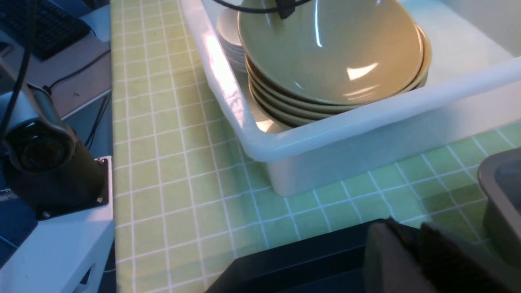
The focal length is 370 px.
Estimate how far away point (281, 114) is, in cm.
42.8
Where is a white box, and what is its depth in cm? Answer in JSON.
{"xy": [366, 122], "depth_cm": 36.1}
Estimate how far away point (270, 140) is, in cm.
35.2
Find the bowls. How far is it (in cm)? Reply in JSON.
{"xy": [329, 53], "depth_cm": 50.0}
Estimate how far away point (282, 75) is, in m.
0.468
